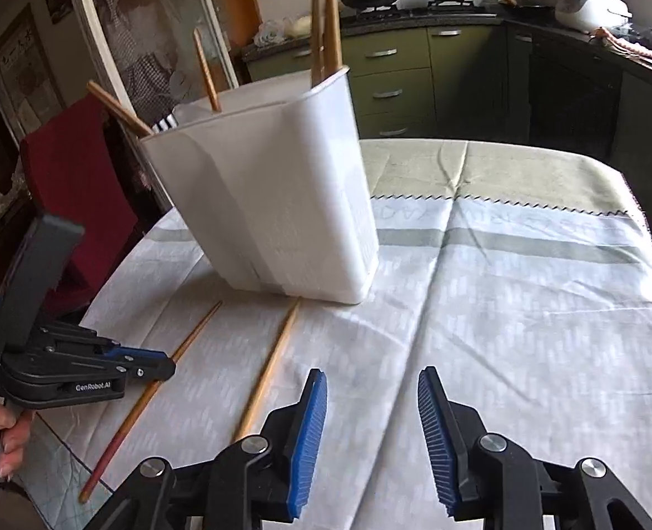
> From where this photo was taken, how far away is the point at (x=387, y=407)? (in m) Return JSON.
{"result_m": 0.189}
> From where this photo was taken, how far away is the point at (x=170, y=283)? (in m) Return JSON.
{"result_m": 0.341}
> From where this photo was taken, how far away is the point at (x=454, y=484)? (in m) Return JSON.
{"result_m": 0.062}
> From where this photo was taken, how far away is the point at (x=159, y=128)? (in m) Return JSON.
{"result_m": 0.217}
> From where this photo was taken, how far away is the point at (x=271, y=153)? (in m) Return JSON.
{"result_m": 0.171}
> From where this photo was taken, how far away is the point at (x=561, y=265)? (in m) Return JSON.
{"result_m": 0.224}
